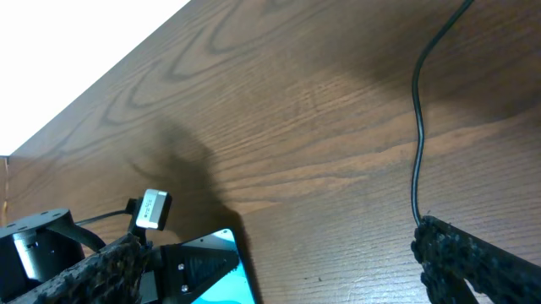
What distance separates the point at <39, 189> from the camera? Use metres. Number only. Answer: 0.662
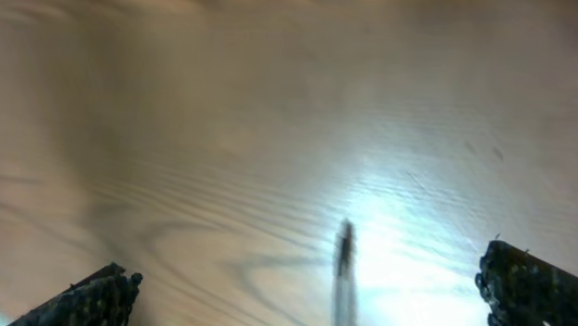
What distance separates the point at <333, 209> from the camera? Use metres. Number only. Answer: 0.253
